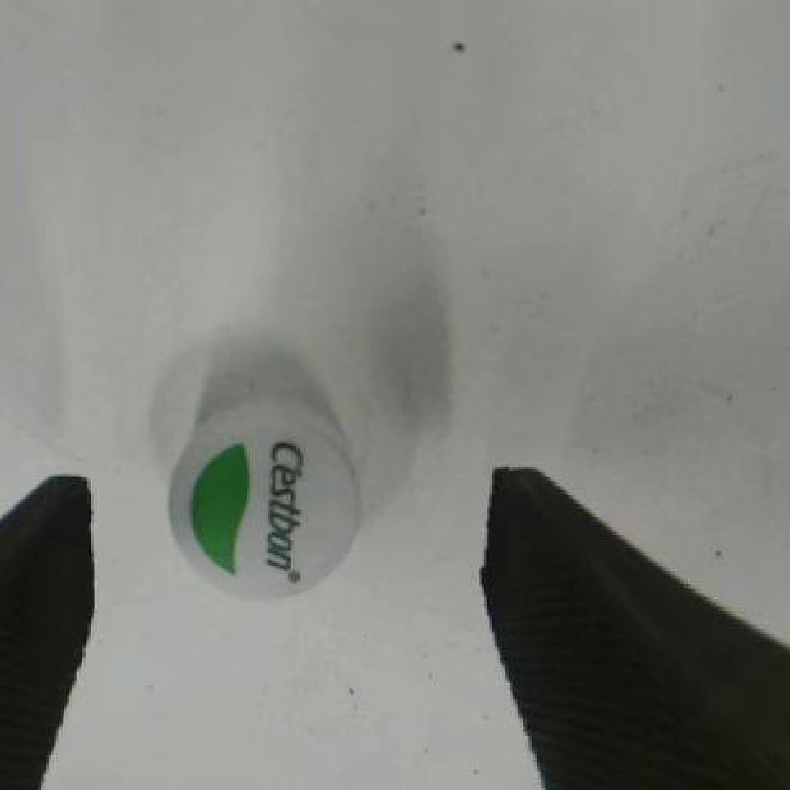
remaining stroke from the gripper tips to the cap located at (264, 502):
0.006 meters
